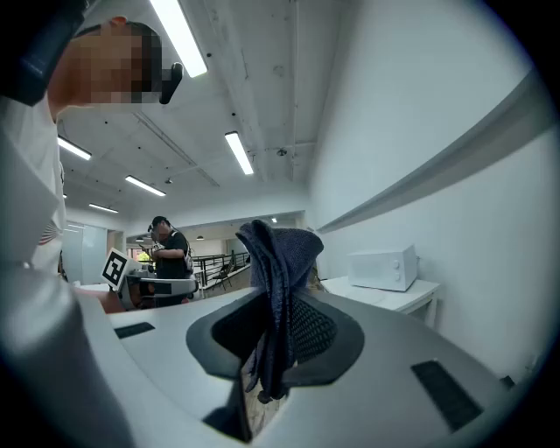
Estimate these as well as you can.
**Would the cloth at pixel [278, 271] be more than 0.048 m from the camera in this shot?**
Yes

**Where along the depth axis is the microwave at pixel [383, 267], counting from the camera?**
0.72 m

**Estimate depth: the spot at [231, 129].**
2.21 m

**Estimate the camera's range to the spot at [318, 192].**
2.98 m

**Under 2 m from the camera, the spot at [334, 241]?**
No

**For this image, determine the depth of the spot at [325, 255].**
3.54 m

